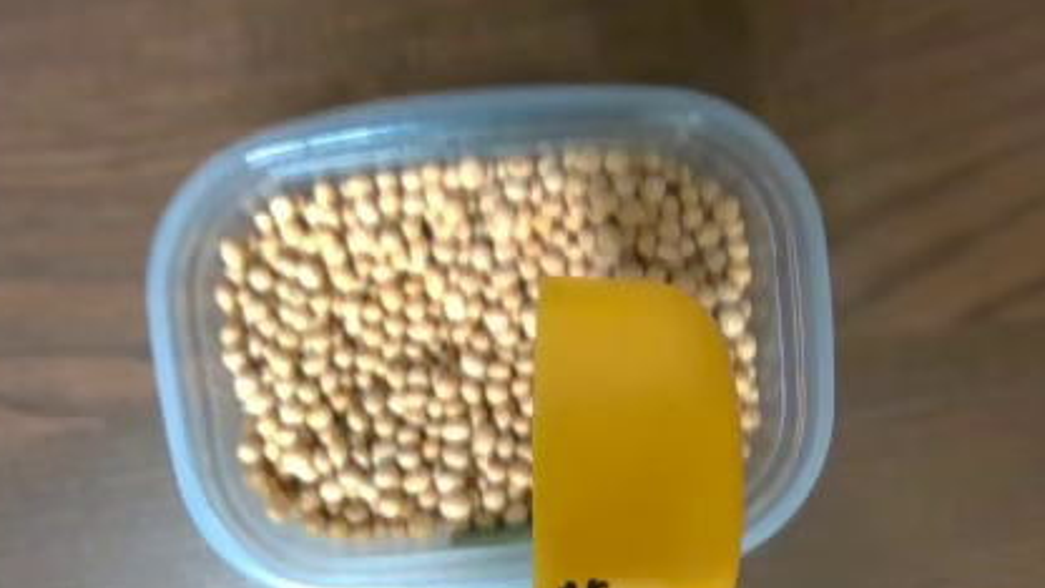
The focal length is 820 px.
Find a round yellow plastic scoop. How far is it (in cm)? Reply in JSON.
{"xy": [636, 413], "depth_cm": 11.7}
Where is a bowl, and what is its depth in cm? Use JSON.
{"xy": [395, 134], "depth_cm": 18.7}
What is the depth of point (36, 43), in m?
0.249
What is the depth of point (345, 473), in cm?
21.0
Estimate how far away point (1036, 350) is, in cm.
26.6
